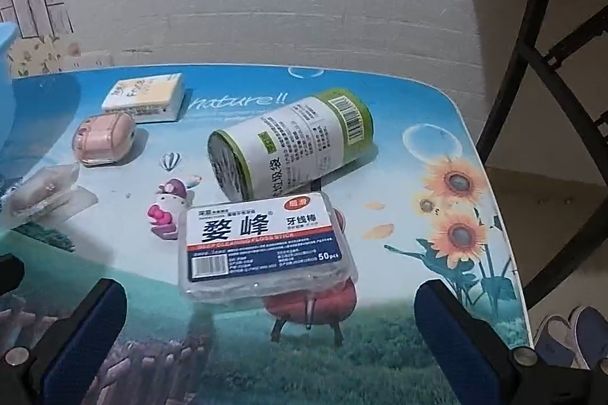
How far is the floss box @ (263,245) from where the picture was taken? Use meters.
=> Relative to the camera, the floss box @ (263,245) sits at a depth of 0.161 m.
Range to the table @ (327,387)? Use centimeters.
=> The range from the camera to the table @ (327,387) is 13.4 cm.
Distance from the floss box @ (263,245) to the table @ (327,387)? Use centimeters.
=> The direct distance between the table @ (327,387) and the floss box @ (263,245) works out to 7.3 cm.
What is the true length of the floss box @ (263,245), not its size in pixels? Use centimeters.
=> From one end to the other, the floss box @ (263,245) is roughly 7.9 cm.
